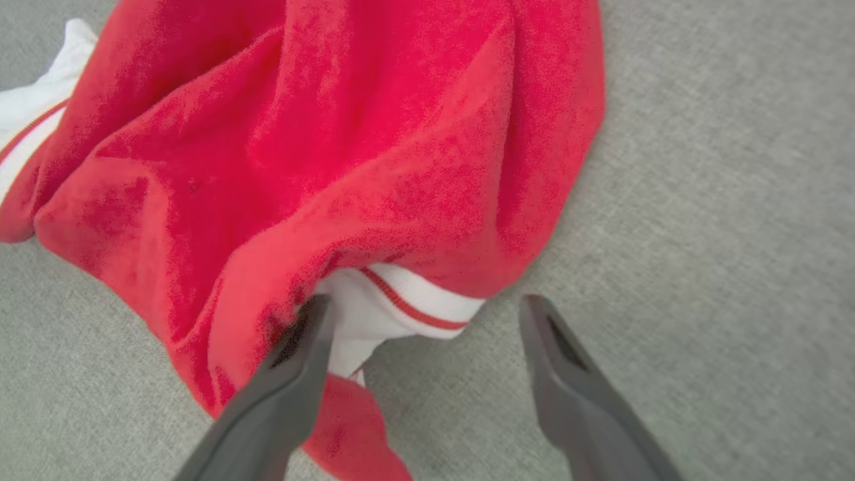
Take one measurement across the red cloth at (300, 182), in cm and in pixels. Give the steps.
Actual span ≈ 19.6 cm
Edges: (17, 182), (572, 182)
Span in the image = 572 - 17 = 555 px
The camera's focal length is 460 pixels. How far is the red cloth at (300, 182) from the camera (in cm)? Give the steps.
Depth = focal length * actual span / span in the image = 460 * 19.6 / 555 = 16.2 cm
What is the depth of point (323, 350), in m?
0.093
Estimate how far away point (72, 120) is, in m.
0.156
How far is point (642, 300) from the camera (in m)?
0.141
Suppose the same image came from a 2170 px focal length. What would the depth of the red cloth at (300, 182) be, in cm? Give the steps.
Depth = focal length * actual span / span in the image = 2170 * 19.6 / 555 = 76.6 cm
